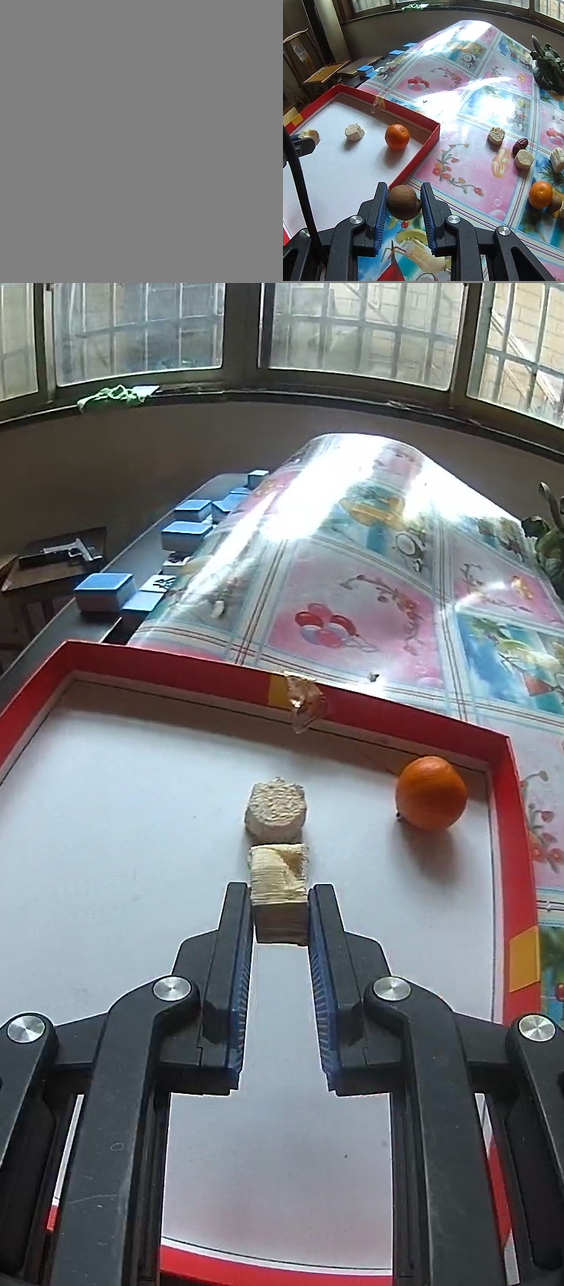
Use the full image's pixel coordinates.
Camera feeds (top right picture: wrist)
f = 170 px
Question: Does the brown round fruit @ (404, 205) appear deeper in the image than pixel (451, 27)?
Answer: no

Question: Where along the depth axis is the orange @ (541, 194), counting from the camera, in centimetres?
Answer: Roughly 15.1 cm from the viewpoint.

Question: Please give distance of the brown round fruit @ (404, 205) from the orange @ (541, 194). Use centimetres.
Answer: ~15.9 cm

